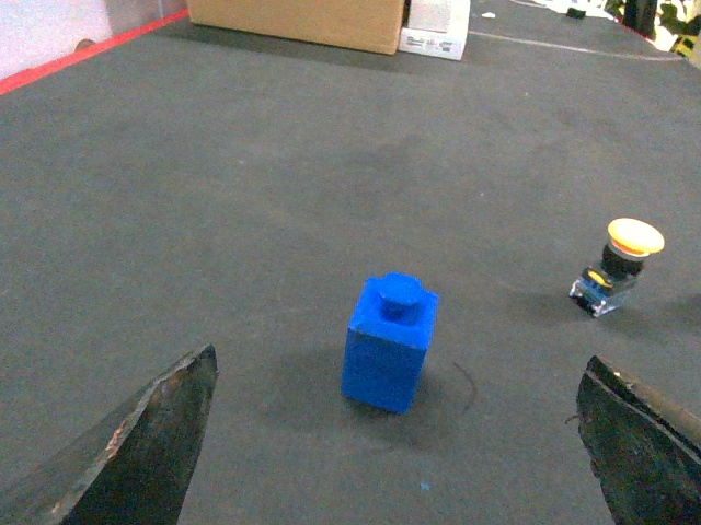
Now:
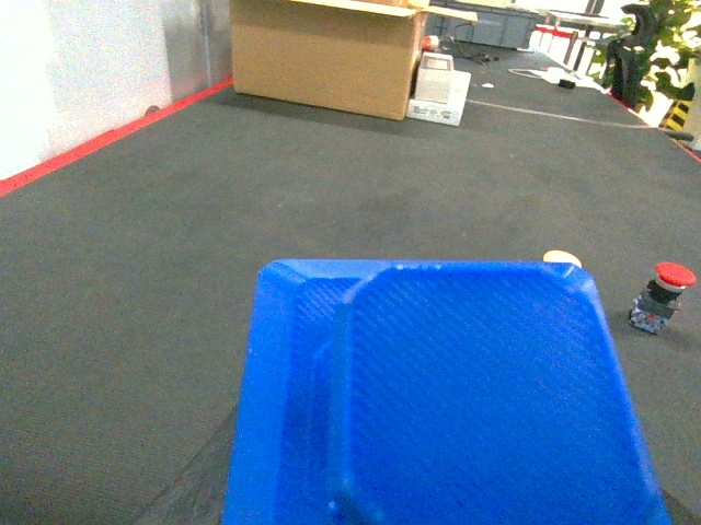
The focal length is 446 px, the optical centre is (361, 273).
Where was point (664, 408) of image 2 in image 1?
out of view
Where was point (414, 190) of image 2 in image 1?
[414, 139]
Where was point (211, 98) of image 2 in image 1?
[161, 31]
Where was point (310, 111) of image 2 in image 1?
[283, 45]
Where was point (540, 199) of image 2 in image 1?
[568, 146]
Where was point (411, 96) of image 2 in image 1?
[404, 25]
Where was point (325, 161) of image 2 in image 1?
[302, 104]
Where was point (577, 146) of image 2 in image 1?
[599, 82]
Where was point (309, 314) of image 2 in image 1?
moved
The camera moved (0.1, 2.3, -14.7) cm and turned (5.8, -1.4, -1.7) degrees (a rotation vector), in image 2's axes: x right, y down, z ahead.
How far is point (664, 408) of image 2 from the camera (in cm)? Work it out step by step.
In image 1: out of view, so can't triangulate
Depth ≈ 43.2 cm
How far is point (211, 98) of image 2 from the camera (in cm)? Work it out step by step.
In image 1: (161, 31)
Lens distortion: small
Corrected for the turn = (161, 31) rotated by (-5.8, 1.4, 1.7) degrees = (189, 83)
Disparity in x = 189 - 211 = -22 px
Pixels from centre = 189 - 361 = -172 px
Depth = (focal length × move right - pixels from centre × move ahead) / disparity = (446 × 0.1 - (-172) × (-14.7)) / (-22) = (44.6 - 2528.4) / (-22) = -2483.8 / (-22) = 112.9 cm
